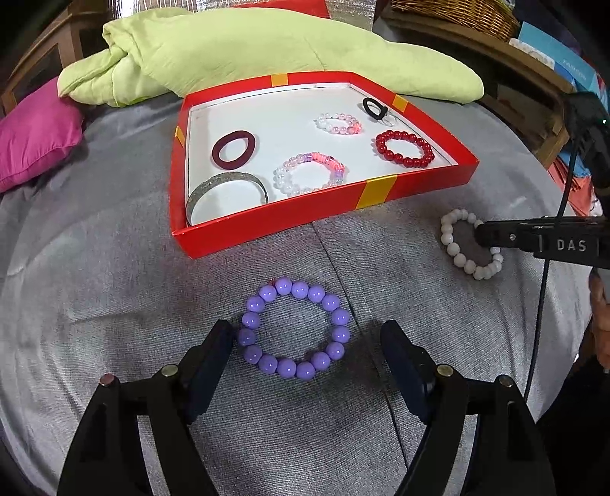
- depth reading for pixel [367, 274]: 137 mm
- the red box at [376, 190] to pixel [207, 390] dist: 151 mm
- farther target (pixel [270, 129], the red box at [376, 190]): Pixel [270, 129]
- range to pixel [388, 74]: 288 mm
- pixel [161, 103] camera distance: 270 mm
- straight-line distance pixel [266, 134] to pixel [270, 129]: 10 mm
